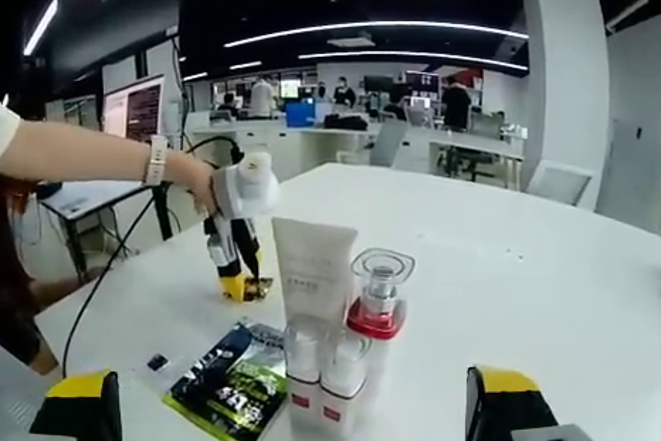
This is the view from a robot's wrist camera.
* **the white tube real width:** 5.2 cm
* **the white tube distance from viewpoint:** 20.1 cm
